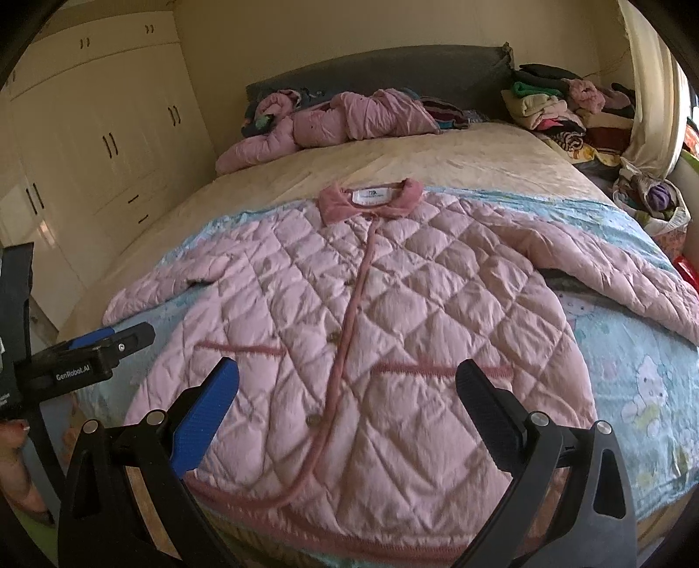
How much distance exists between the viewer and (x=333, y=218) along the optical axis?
20.39 inches

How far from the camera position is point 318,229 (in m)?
0.51

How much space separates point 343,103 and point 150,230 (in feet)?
3.85

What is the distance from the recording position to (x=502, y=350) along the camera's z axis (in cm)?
22.5

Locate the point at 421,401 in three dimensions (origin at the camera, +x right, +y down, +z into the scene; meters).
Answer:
(0.062, 0.097, 0.205)

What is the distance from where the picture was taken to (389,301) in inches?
12.03

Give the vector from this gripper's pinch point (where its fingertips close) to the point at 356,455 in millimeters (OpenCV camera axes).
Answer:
(6, 101, 60)

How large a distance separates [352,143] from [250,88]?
1.43 meters

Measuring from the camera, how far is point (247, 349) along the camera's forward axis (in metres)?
0.29

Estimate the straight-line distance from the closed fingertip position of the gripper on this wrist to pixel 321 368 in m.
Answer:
0.14

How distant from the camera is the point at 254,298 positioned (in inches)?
14.35

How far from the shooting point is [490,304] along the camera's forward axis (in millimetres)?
268

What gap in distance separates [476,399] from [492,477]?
0.435 ft

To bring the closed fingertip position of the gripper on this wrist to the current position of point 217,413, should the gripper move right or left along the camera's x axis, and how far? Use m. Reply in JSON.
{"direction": "left", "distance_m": 0.052}

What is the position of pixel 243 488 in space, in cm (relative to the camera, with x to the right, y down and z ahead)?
(-9.5, 18.4, 18.0)

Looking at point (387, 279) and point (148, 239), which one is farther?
point (148, 239)

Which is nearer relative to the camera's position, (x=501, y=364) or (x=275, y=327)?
(x=501, y=364)

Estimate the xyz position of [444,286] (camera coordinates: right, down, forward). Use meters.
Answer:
(0.117, -0.001, 0.309)

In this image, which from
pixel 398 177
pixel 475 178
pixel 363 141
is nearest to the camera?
pixel 475 178

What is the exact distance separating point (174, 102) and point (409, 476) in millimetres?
3066

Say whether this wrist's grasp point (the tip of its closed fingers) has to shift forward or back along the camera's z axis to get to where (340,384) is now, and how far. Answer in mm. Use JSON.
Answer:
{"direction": "forward", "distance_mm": 111}

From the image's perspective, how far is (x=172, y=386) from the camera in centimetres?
27.2

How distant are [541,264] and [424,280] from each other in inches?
7.22

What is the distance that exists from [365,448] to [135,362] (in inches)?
16.31

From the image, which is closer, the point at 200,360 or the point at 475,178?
the point at 200,360

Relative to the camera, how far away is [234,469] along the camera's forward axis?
0.625ft

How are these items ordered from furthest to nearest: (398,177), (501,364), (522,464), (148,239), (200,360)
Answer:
(148,239) → (398,177) → (200,360) → (501,364) → (522,464)
